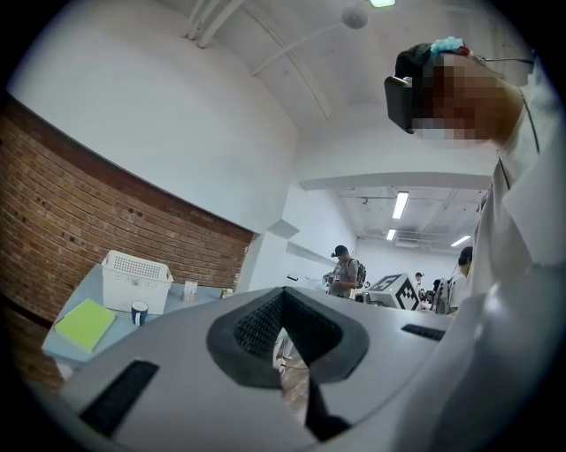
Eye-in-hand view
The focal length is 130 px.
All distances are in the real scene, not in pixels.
range pixel (220, 293) to pixel (256, 112)	1.95 metres.
pixel (256, 112) range from camera	1.24 metres.
distance from pixel (300, 241) to pixel (284, 192)	0.88 metres.
camera range to pixel (300, 241)	2.02 metres.
